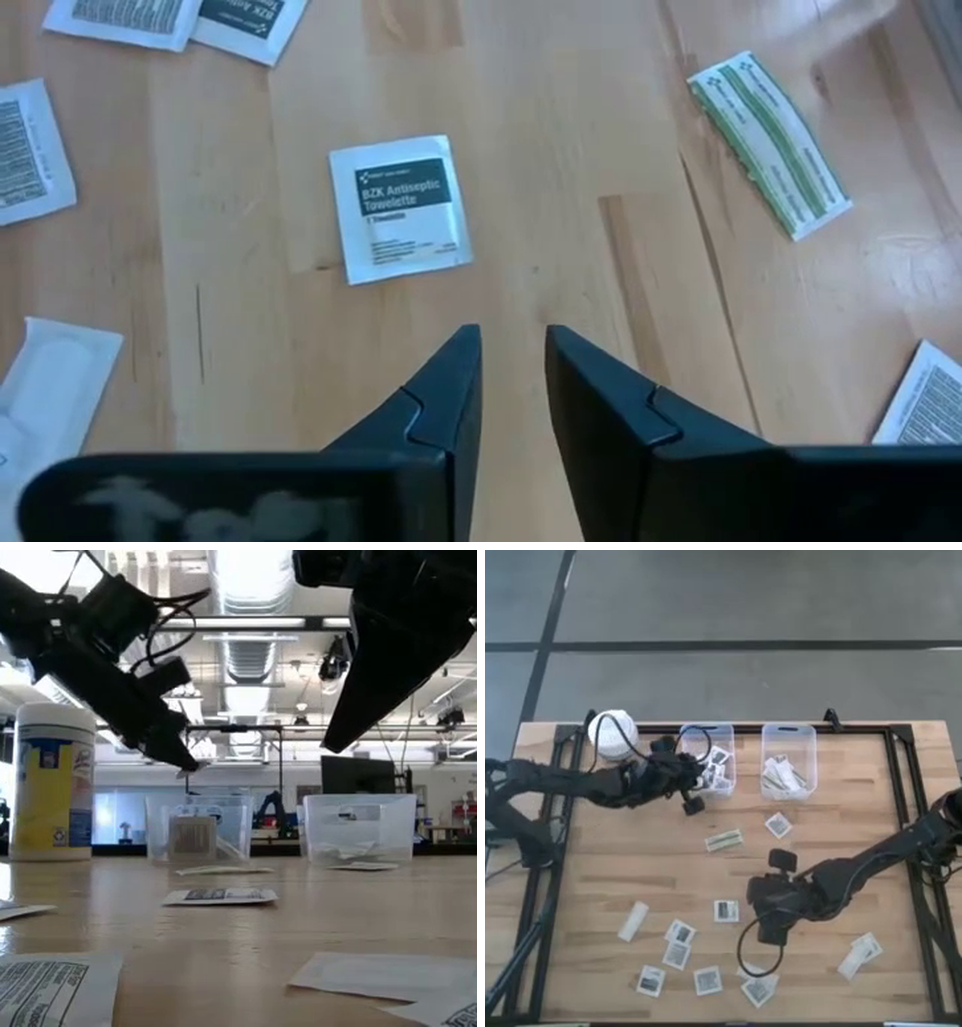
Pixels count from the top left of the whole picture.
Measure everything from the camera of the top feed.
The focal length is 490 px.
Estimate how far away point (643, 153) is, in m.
0.22
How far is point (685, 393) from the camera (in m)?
0.20
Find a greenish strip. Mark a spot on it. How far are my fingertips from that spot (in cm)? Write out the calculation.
Where the fingertips would meet: pixel (525, 350), depth: about 10.9 cm
Greenish strip: pixel (770, 143), depth: about 22.4 cm
Ahead = object depth - fingertip depth = 22.4 - 10.9 = 11.5 cm
Right of the fingertips: about 12.5 cm
Down from the fingertips: about -7.6 cm
Straight-line distance = sqrt(ahead^2 + right^2 + down^2) = sqrt(11.5^2 + 12.5^2 + (-7.6)^2) = 18.6 cm
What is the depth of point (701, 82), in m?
0.23
